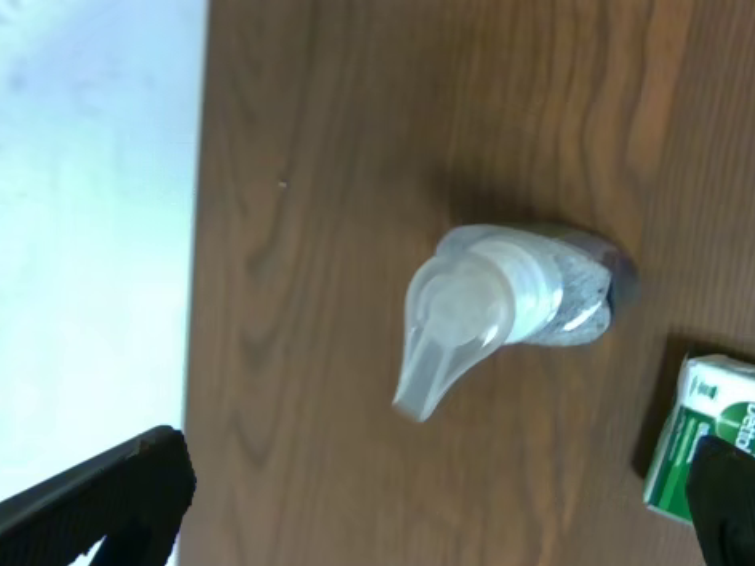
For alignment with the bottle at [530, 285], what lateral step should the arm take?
Right by 3.3 centimetres.
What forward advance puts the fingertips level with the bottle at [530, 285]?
About 9.1 centimetres.
